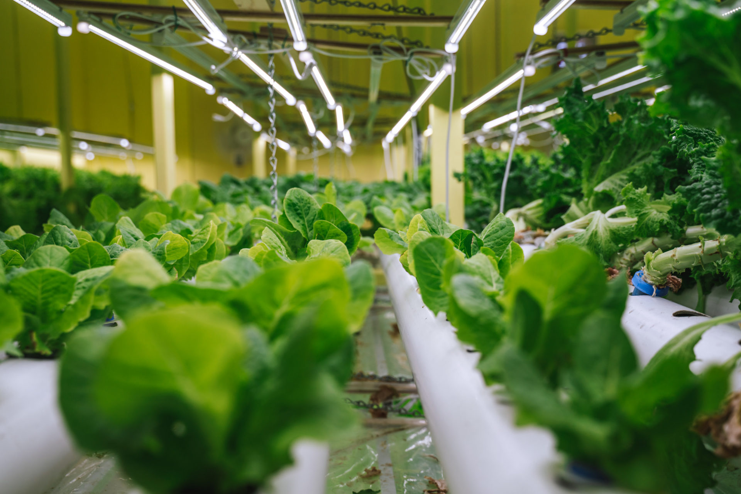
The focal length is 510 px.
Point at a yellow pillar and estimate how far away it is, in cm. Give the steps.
Location: (64, 111)
Edge pixels: (55, 28), (68, 188)
Apparent size = √((68 − 55)² + (188 − 28)²) = 161 px
Real size ≈ 84.7 cm
Depth = focal length × real size / apparent size = 510 × 84.7 / 161 = 268.3 cm
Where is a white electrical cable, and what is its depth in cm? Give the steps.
Location: (516, 130)
Edge pixels: (501, 212), (533, 34)
Apparent size = √((533 − 501)² + (212 − 34)²) = 181 px
Real size ≈ 52.7 cm
Depth = focal length × real size / apparent size = 510 × 52.7 / 181 = 148.5 cm
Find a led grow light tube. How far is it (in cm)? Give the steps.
Location: (150, 57)
Edge pixels: (81, 23), (215, 90)
Apparent size = √((215 − 81)² + (90 − 23)²) = 150 px
Real size ≈ 55.2 cm
Depth = focal length × real size / apparent size = 510 × 55.2 / 150 = 187.7 cm
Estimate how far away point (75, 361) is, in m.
0.632
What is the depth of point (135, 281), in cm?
75.5
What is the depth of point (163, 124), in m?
2.545
